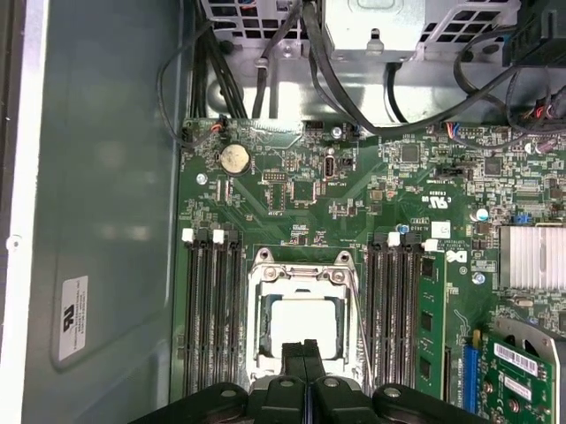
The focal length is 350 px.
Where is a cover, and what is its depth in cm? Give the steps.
Pixel: (301, 275)
Endpoints: (248, 316), (360, 318)
Apparent size = sqrt((360 - 248)^2 + (318 - 316)^2) = 112 px
True size: about 7.7 cm
Depth = focal length * true size / apparent size = 350 * 7.7 / 112 = 24.1 cm
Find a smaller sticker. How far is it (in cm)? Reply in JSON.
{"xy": [517, 388], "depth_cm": 19.1}
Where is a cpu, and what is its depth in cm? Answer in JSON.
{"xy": [301, 320], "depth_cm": 23.4}
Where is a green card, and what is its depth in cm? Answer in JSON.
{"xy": [495, 389], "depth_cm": 21.0}
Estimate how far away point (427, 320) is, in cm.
22.1
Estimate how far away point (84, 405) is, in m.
0.146
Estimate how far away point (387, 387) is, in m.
0.107
